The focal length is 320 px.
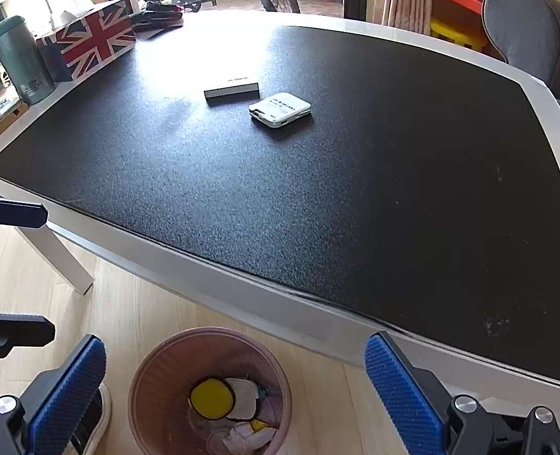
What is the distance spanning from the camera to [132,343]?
0.593 metres

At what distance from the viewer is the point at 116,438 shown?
0.462 metres

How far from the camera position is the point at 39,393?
0.061 meters

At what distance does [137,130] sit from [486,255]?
31.2 centimetres

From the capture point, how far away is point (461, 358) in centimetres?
14.6

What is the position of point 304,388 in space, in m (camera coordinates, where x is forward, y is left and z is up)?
(0.538, -0.053, -0.291)

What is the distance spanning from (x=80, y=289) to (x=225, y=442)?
0.486 metres

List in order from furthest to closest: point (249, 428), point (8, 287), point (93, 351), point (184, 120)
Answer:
1. point (8, 287)
2. point (249, 428)
3. point (184, 120)
4. point (93, 351)

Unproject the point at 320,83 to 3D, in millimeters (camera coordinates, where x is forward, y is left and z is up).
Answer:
(320, -47, 153)

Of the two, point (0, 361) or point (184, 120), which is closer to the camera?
point (184, 120)

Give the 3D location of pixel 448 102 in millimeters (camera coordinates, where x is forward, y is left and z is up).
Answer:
(303, -189, 138)

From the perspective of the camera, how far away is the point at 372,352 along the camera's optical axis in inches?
4.31

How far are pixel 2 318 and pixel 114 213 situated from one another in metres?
0.129

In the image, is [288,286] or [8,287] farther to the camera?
[8,287]

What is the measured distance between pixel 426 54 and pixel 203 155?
37.4cm

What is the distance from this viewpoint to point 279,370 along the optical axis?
14.53 inches

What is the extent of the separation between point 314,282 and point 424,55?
1.328 feet

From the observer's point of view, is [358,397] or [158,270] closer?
[158,270]

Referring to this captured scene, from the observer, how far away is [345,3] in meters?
1.280

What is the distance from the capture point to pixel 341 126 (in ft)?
0.875

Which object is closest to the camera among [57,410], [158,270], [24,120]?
[57,410]

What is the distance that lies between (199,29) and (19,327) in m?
0.562

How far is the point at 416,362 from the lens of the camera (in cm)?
16.4
